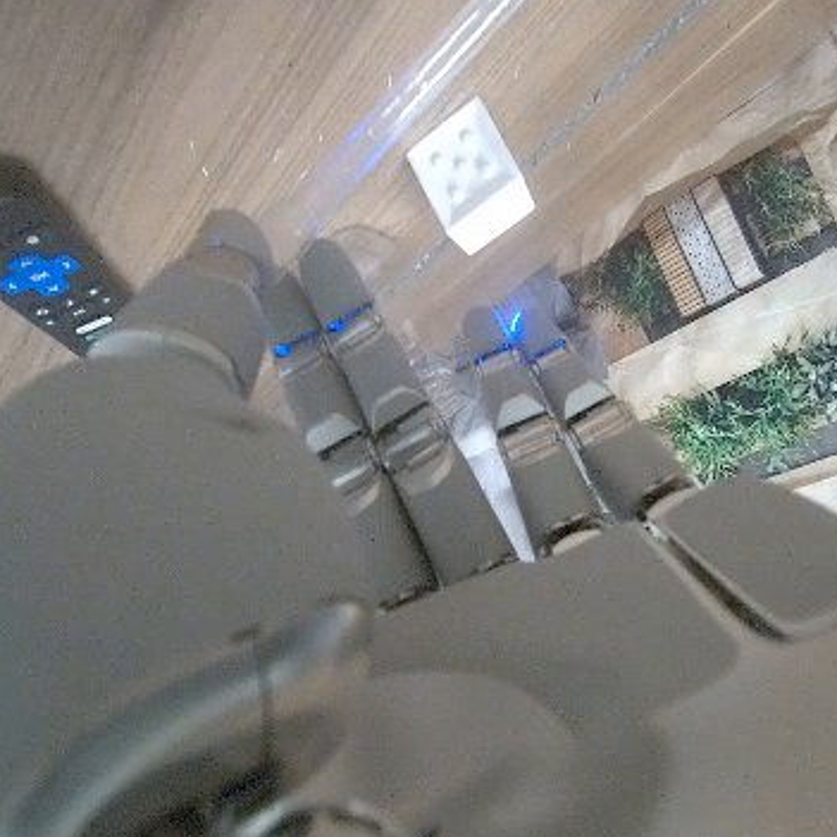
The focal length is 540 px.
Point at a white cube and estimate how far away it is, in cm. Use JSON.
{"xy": [470, 175], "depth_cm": 31.0}
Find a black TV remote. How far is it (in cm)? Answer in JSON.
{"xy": [20, 261], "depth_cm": 20.8}
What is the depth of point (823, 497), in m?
0.584
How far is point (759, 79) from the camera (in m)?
0.532
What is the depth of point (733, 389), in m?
0.606
